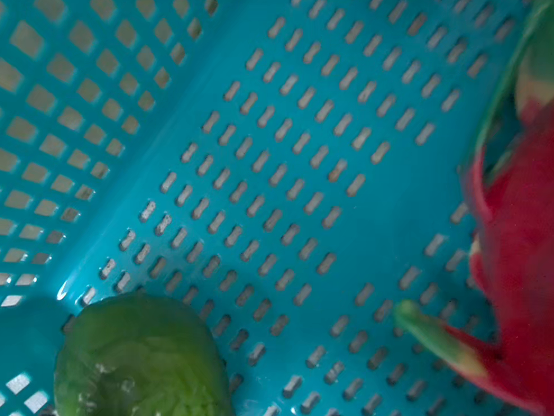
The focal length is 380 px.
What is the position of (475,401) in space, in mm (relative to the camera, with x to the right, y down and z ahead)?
(73, 69, 162)

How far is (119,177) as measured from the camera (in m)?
0.154

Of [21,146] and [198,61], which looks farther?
[198,61]

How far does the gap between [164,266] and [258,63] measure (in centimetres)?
9.0

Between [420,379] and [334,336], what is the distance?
3.5 centimetres

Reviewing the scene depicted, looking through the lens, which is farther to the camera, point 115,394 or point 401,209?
point 401,209

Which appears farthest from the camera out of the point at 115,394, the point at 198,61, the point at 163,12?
the point at 198,61

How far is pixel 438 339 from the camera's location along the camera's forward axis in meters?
0.121

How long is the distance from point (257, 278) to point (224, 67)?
85mm

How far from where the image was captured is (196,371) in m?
0.113

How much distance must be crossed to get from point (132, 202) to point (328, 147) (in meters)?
0.086

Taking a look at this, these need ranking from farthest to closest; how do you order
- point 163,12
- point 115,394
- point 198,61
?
point 198,61, point 163,12, point 115,394

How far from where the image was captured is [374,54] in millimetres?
163

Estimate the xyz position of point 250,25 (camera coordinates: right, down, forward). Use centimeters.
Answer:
(-1.3, -7.2, 16.0)

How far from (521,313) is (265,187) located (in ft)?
0.293

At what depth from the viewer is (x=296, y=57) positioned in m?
0.161

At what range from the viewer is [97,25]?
108 millimetres

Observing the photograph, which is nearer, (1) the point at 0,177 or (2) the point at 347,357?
(1) the point at 0,177

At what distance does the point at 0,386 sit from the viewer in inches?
5.08

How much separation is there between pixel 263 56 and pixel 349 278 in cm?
9.2

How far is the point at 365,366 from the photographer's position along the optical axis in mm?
161

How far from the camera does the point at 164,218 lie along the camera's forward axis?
0.520 feet

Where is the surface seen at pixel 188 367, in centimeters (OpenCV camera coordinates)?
(-2.8, 4.5, 11.2)
